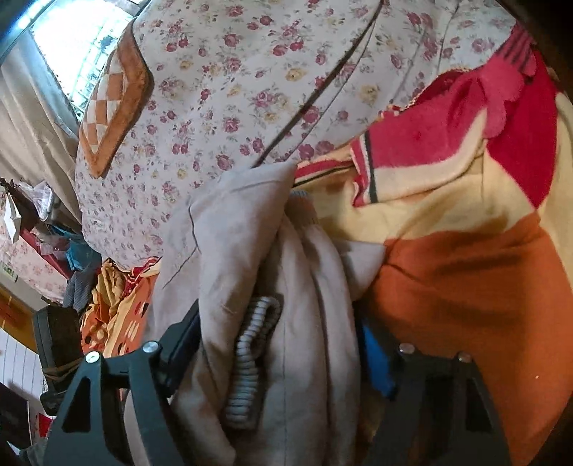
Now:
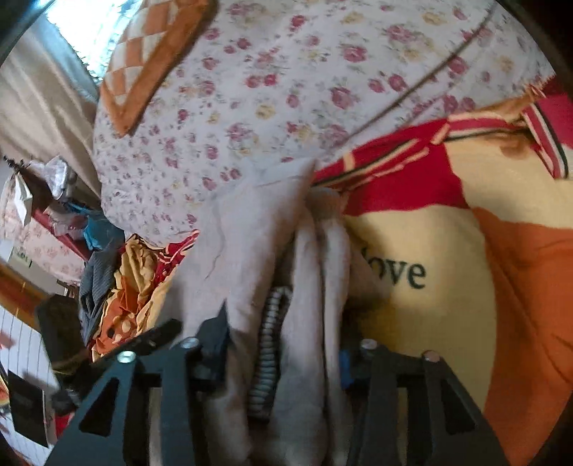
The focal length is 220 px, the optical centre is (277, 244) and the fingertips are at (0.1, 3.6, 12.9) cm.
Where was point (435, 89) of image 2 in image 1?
[290, 142]
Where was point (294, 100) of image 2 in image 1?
[197, 166]
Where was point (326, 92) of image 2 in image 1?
[214, 159]
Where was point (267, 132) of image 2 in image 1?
[183, 189]
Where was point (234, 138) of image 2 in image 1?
[166, 192]
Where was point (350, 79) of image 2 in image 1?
[228, 147]
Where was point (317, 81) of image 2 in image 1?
[209, 150]
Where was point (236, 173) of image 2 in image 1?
[169, 217]
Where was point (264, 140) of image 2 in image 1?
[182, 195]
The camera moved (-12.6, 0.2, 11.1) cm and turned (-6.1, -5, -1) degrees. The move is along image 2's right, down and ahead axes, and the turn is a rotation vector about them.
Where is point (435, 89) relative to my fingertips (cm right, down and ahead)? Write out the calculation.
In image 1: (290, 142)
Lens distortion: too large to triangulate
Depth ≈ 14.3 cm
Right of the camera ≈ 16.9 cm
Down from the camera ≈ -16.5 cm
From the fingertips = (right, down, depth) − fingertips = (16.9, -16.5, 14.3) − (0.1, 3.6, 12.9) = (16.8, -20.1, 1.4) cm
Between the fingers? no
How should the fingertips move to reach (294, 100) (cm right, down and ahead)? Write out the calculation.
In image 1: (197, 166)
Lens distortion: too large to triangulate
Depth ≈ 22.7 cm
Right of the camera ≈ 2.1 cm
Down from the camera ≈ -17.5 cm
From the fingertips = (right, down, depth) − fingertips = (2.1, -17.5, 22.7) − (0.1, 3.6, 12.9) = (2.0, -21.1, 9.8) cm
Between the fingers? no
